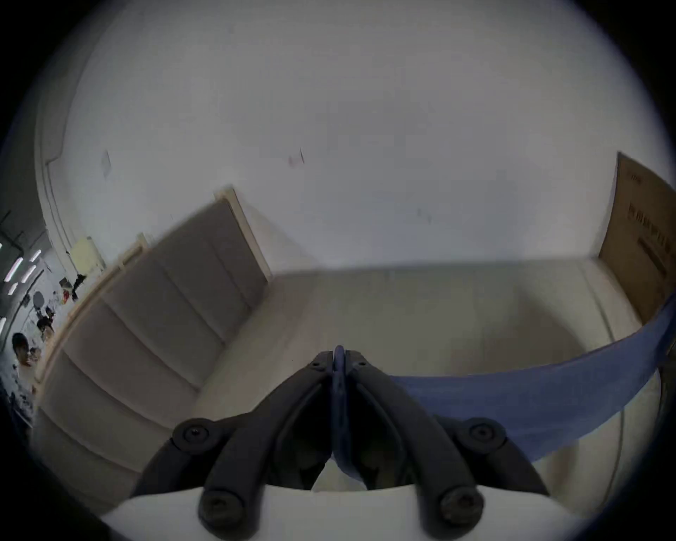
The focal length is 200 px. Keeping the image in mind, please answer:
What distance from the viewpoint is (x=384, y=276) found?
0.584 metres

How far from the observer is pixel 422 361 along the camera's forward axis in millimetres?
350

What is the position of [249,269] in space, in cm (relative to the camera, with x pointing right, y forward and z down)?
(-31.1, 65.7, -0.5)

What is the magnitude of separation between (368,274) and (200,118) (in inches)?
30.63

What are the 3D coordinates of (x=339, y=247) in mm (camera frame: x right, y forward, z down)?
(3, 657, -78)

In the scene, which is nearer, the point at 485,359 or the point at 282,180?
the point at 485,359

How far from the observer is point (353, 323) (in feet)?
1.553

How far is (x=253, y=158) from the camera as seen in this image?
0.511 m

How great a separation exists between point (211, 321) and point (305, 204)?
1.448 ft

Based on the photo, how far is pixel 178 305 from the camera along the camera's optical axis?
38.9cm

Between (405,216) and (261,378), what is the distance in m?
0.564

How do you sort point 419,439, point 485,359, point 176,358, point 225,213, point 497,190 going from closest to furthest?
point 419,439 < point 485,359 < point 176,358 < point 497,190 < point 225,213

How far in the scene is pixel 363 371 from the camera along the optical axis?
0.276 ft

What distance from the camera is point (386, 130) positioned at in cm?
40.5

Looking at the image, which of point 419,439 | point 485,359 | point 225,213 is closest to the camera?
point 419,439

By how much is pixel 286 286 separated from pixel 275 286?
0.162 ft

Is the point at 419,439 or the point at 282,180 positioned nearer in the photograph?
the point at 419,439

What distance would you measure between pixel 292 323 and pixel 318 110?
0.568 meters

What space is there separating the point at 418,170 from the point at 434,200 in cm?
9.7

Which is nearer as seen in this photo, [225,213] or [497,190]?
[497,190]

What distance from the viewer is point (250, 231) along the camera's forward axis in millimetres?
681

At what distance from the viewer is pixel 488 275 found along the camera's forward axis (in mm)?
473

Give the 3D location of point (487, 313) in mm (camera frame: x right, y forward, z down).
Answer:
(354, 383, 101)
